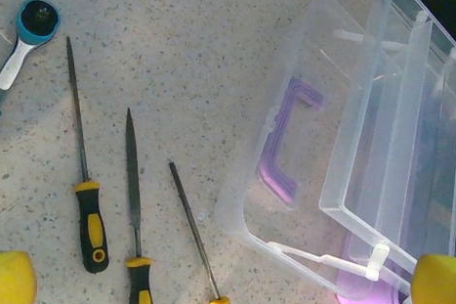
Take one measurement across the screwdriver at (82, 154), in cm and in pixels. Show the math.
Actual size ≈ 17.3 cm
Opposite edges: (67, 36), (97, 272)
Apparent size = √((97 - 67)² + (272 - 36)²) = 238 px
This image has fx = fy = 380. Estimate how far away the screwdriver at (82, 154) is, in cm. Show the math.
Distance = focal length · actual size / apparent size = 380 · 17.3 / 238 = 27.6 cm
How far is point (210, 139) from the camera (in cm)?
34.1
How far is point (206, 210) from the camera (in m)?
0.322
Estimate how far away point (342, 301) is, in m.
0.380
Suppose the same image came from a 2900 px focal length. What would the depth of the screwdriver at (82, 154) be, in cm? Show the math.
Distance = focal length · actual size / apparent size = 2900 · 17.3 / 238 = 210.8 cm
